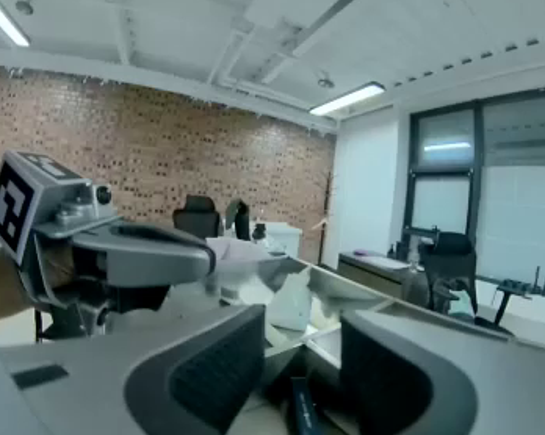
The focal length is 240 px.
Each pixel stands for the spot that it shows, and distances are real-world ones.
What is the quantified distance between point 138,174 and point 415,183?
155.96 inches

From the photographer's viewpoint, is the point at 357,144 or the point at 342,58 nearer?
the point at 342,58

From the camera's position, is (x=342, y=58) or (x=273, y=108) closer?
(x=342, y=58)

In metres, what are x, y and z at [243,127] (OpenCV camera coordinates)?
(-0.486, -1.429, 3.626)

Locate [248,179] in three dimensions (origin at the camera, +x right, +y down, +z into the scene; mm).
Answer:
(-398, -614, 3798)

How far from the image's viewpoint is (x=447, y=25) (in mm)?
1402

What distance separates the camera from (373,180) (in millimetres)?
3327

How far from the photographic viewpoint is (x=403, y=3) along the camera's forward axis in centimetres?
133.5

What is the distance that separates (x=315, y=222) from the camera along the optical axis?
174.13 inches

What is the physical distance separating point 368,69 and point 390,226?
2.121 meters

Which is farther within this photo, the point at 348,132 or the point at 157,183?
the point at 348,132

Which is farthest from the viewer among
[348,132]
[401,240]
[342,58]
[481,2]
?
[348,132]

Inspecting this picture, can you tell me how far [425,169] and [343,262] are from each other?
1.725 meters

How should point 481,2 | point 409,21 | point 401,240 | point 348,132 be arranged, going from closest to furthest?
point 481,2 → point 409,21 → point 401,240 → point 348,132

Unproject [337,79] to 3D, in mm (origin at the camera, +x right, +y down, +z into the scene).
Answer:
(872, -1915, 2849)

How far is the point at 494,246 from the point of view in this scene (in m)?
2.006

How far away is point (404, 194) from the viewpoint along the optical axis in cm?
303.4

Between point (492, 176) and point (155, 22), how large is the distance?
4.178 m

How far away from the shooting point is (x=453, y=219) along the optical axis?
2.450m

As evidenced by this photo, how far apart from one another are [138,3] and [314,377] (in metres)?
3.016

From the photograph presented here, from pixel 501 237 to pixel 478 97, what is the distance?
1700 mm

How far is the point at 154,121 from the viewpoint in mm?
3136

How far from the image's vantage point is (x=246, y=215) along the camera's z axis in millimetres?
2795
